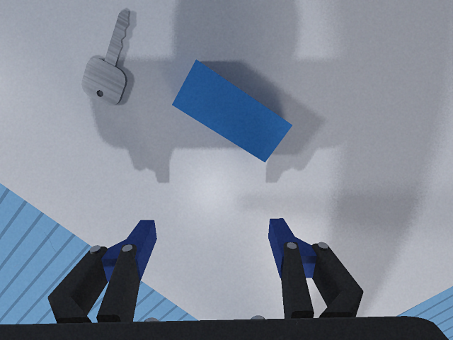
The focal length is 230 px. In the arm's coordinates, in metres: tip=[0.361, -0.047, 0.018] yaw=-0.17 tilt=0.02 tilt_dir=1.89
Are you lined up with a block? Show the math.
Block: pixel (231, 112)
Going straight down, the gripper lands at: (214, 197)
Error right in the picture ≈ 0.011 m
Error up in the picture ≈ 0.065 m
Picture right, in the arm's axes = (cos(yaw), sin(yaw)) = (cos(-0.17), sin(-0.17)) = (0.986, -0.169)
Picture up, in the arm's axes = (-sin(yaw), cos(yaw)) = (0.169, 0.986)
Move = error right × picture right + error up × picture up = 0.011 × (0.986, -0.169) + 0.065 × (0.169, 0.986) = (0.022, 0.062) m
Target = tip + move = (0.361, -0.047) + (0.022, 0.062) = (0.383, 0.015) m
Distance to move = √(0.022² + 0.062²) = 0.066 m
Lined up (within 0.02 m)? 0.066 ≥ 0.02, so no
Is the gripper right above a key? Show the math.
Key: pixel (107, 68)
Going straight down, the gripper lands at: (214, 197)
Error right in the picture ≈ -0.062 m
Error up in the picture ≈ 0.089 m
Picture right, in the arm's axes = (cos(yaw), sin(yaw)) = (cos(-0.17), sin(-0.17)) = (0.986, -0.169)
Picture up, in the arm's axes = (-sin(yaw), cos(yaw)) = (0.169, 0.986)
Move = error right × picture right + error up × picture up = -0.062 × (0.986, -0.169) + 0.089 × (0.169, 0.986) = (-0.046, 0.098) m
Target = tip + move = (0.361, -0.047) + (-0.046, 0.098) = (0.315, 0.051) m
Distance to move = √((-0.046)² + 0.098²) = 0.108 m
Lined up (within 0.02 m)? 0.108 ≥ 0.02, so no
